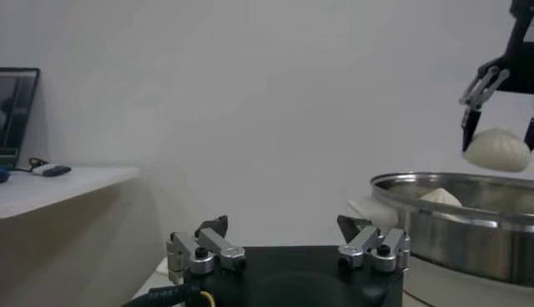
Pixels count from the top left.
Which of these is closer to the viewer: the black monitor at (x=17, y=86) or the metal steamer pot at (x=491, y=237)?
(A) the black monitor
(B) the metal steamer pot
(B) the metal steamer pot

